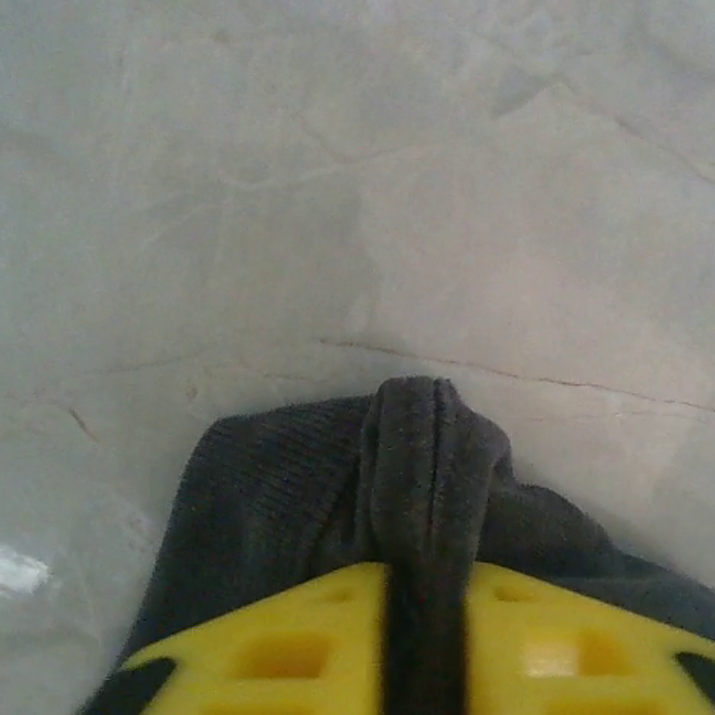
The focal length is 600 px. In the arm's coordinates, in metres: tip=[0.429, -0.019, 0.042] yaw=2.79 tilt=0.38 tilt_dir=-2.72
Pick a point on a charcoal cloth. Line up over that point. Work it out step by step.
Charcoal cloth: pixel (424, 474)
Where the gripper would land: (423, 594)
Offset right in the picture ≈ -0.001 m
Offset up in the picture ≈ 0.021 m
Picture right, in the arm's axes = (cos(yaw), sin(yaw)) = (cos(2.79), sin(2.79)) = (-0.939, 0.344)
Picture up, in the arm's axes = (-sin(yaw), cos(yaw)) = (-0.344, -0.939)
Move = offset right · picture right + offset up · picture up = -0.001 · (-0.939, 0.344) + 0.021 · (-0.344, -0.939) = (-0.006, -0.020) m
New position = tip + move = (0.429, -0.019) + (-0.006, -0.020) = (0.423, -0.039) m
Length of the move = √((-0.006)² + (-0.020)²) = 0.021 m
Lined up before moving (within 0.02 m)? 0.021 ≥ 0.02, so no
